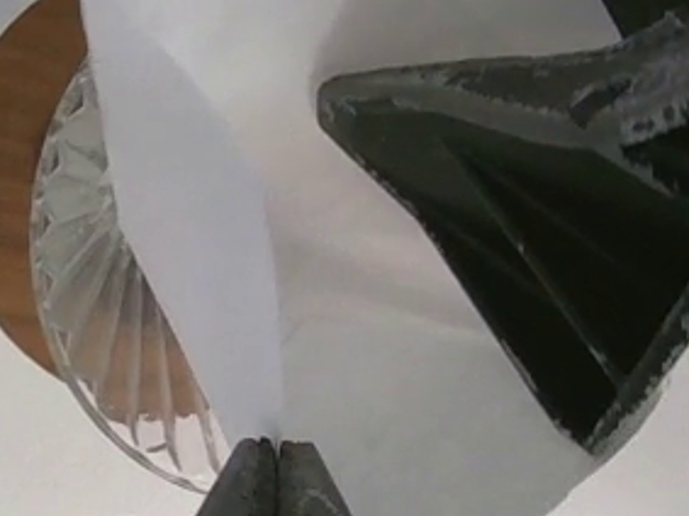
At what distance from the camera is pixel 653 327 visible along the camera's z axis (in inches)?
6.05

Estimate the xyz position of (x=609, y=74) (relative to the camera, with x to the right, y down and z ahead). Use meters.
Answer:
(0.032, -0.022, 0.132)

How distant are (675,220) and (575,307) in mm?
24

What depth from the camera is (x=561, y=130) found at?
131 millimetres

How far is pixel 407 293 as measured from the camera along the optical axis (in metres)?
0.182

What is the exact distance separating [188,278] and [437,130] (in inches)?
1.80

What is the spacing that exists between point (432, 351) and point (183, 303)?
44 millimetres

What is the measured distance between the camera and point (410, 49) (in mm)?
187

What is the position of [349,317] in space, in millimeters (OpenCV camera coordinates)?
(0, 10, 176)

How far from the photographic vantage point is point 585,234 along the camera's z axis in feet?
0.519

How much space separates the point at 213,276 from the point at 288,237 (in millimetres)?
18

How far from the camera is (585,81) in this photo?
0.135m

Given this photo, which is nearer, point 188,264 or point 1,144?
point 188,264

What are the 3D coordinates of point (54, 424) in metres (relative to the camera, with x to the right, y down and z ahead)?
(-0.103, 0.059, 0.362)

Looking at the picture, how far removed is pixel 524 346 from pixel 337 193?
0.042m

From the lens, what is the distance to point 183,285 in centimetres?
16.5

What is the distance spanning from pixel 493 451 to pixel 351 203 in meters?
0.049

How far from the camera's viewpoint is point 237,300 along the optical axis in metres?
0.161

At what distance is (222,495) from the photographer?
4.58 inches
